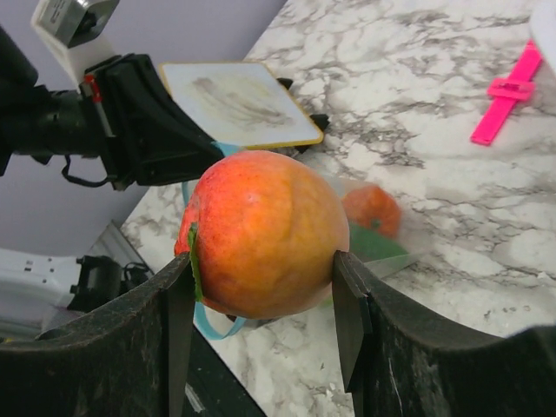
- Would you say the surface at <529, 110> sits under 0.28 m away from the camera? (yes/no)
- No.
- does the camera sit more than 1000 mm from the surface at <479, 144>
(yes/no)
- No.
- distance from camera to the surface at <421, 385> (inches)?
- Roughly 2.4 in.
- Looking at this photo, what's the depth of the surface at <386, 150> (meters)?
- Roughly 0.540 m.
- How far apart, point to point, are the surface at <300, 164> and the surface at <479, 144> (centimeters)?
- Roughly 40.6 cm.
